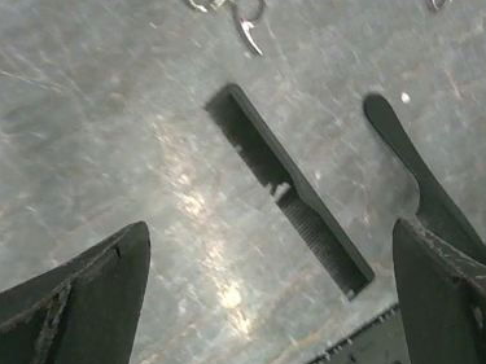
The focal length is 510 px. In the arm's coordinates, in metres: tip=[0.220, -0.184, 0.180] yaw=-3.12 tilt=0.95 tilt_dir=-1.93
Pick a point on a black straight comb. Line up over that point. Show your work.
Black straight comb: pixel (230, 108)
Going straight down, the gripper lands at: (139, 191)
Gap right in the picture ≈ 0.057 m
Gap up in the picture ≈ 0.051 m
Picture right, in the arm's axes = (cos(yaw), sin(yaw)) = (cos(-3.12), sin(-3.12)) = (-1.000, -0.022)
Picture up, in the arm's axes = (-sin(yaw), cos(yaw)) = (0.022, -1.000)
Move = gap right * picture right + gap up * picture up = 0.057 * (-1.000, -0.022) + 0.051 * (0.022, -1.000) = (-0.056, -0.052) m
New position = tip + move = (0.220, -0.184) + (-0.056, -0.052) = (0.164, -0.236) m
Distance to move = sqrt((-0.056)^2 + (-0.052)^2) = 0.076 m
Lined up before moving (within 0.02 m)? 0.076 >= 0.02, so no
